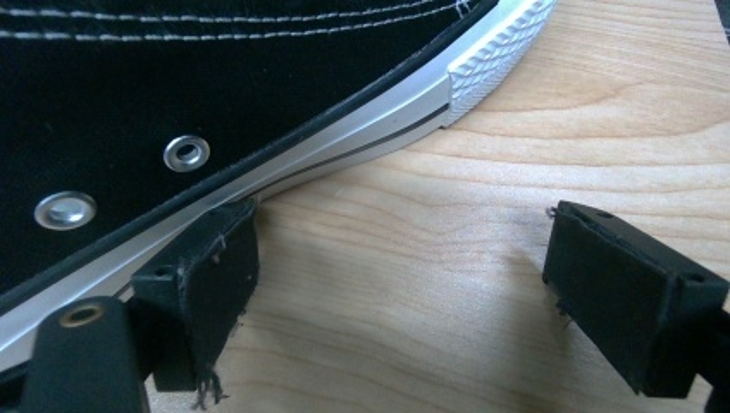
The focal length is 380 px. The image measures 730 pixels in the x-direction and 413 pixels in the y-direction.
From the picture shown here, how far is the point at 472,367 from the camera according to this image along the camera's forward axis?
0.316 ft

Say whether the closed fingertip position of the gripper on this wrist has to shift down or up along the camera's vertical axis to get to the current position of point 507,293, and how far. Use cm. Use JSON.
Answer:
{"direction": "down", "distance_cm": 1.8}

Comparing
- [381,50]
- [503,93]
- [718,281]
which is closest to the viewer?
[718,281]

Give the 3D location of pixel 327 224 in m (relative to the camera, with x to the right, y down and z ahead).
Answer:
(-0.011, 0.006, 0.113)

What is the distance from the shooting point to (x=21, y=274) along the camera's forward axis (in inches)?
2.95

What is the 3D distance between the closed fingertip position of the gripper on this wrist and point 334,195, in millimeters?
21

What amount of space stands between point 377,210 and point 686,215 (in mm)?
93

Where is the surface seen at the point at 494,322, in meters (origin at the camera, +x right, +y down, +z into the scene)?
(0.035, 0.032, 0.101)

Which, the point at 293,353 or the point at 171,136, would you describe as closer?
the point at 171,136

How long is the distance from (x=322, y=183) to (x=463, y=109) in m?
0.052

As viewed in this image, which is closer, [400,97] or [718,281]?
[718,281]

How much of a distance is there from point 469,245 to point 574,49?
0.095 m

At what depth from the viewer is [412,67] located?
0.096m

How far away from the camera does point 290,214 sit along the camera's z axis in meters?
0.115

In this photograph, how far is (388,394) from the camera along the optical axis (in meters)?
0.094

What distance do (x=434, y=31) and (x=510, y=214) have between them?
5.7 cm

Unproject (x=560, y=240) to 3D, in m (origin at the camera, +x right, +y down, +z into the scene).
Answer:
(0.045, 0.008, 0.086)

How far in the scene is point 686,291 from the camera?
2.30 inches

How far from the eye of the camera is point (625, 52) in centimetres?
14.4

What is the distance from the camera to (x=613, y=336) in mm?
71

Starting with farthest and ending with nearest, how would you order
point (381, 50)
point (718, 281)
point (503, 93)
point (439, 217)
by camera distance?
point (503, 93) > point (439, 217) > point (381, 50) > point (718, 281)

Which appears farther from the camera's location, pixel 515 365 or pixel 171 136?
pixel 515 365

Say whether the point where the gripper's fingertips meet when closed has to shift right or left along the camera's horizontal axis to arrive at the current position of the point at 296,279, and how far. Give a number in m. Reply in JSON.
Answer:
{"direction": "left", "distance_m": 0.028}

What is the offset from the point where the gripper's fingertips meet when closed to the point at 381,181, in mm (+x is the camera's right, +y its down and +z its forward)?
(-3, -14, 7)

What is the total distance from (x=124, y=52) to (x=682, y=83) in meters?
0.175

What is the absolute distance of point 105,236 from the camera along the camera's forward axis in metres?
0.081

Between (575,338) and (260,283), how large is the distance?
87 mm
